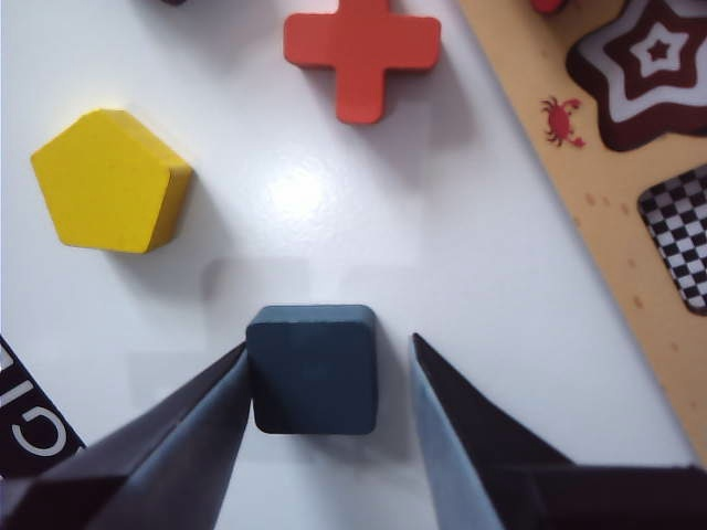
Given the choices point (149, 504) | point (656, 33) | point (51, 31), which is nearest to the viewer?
point (149, 504)

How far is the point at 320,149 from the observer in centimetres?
14.2

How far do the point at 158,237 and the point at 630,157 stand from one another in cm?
12.7

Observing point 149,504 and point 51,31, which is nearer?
point 149,504

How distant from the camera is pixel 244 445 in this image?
0.570 ft

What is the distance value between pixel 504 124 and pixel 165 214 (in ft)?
0.32

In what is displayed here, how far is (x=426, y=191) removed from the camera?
14.2 cm

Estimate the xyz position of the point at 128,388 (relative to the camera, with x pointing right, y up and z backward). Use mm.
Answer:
(-78, -42, -170)

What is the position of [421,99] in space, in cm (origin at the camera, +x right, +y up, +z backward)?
(1.7, 4.4, -13.6)

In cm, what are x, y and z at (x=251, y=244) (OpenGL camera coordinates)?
(-3.3, 0.6, -15.2)

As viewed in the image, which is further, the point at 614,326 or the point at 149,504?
the point at 614,326

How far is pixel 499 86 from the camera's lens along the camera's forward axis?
13.3 centimetres

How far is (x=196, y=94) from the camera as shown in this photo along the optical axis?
0.463ft

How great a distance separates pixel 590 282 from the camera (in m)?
0.14

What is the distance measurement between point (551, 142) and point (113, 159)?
11.5 centimetres

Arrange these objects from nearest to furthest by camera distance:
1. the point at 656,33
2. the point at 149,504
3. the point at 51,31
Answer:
1. the point at 149,504
2. the point at 656,33
3. the point at 51,31

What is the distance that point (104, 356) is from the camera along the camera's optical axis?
0.547 feet

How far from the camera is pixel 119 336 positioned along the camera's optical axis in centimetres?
16.4

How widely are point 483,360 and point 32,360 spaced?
0.486ft

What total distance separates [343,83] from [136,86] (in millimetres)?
61

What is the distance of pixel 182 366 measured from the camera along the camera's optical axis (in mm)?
166

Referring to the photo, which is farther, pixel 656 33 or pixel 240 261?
pixel 240 261

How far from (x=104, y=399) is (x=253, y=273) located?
71 mm
